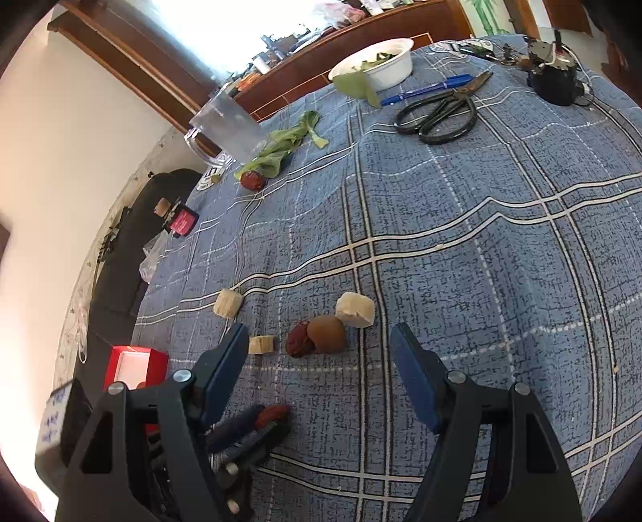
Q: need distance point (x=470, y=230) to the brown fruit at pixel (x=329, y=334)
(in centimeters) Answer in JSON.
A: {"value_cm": 11.3}
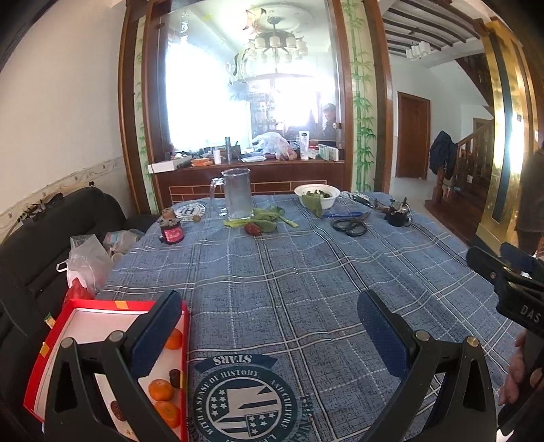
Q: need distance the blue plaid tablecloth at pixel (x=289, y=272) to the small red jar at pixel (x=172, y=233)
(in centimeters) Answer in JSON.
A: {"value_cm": 31.6}
